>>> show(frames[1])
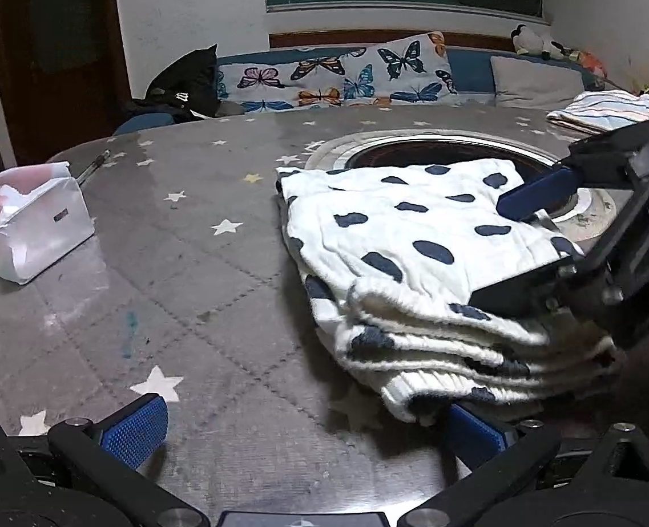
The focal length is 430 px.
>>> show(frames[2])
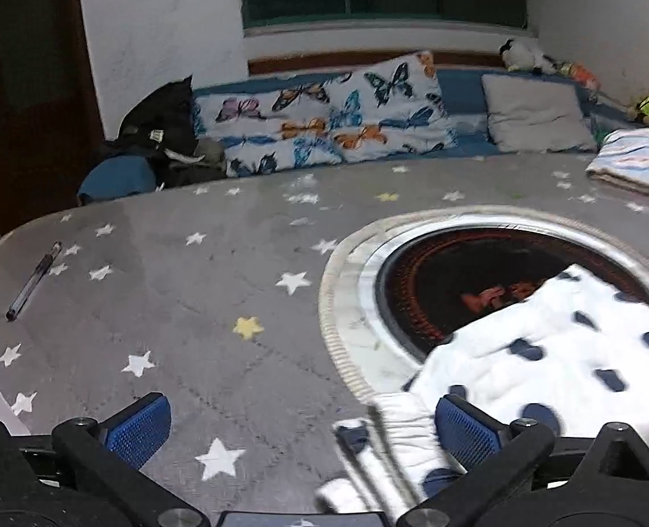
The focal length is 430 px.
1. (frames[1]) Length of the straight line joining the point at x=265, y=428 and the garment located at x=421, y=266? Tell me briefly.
My estimate is 9.8 centimetres.
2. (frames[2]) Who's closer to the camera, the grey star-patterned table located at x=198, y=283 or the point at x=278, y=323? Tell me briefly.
I'd say the point at x=278, y=323.
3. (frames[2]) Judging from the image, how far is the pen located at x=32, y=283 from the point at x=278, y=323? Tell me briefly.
It comes to 27.4 centimetres.
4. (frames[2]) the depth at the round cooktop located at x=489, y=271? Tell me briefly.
About 32.9 centimetres from the camera.
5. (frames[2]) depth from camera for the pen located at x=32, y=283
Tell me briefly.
Roughly 35.6 centimetres from the viewpoint.
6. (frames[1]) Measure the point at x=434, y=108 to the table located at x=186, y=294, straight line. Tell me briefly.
Best guess: 58.6 centimetres.
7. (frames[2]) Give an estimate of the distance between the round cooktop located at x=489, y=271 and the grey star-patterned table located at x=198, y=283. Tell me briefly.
Roughly 23.8 centimetres in a straight line.
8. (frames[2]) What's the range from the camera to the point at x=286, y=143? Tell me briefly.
Looks like 175.9 centimetres.
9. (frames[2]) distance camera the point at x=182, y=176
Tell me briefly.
Depth: 148.0 centimetres.
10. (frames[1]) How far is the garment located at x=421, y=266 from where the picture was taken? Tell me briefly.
The depth is 18.7 centimetres.
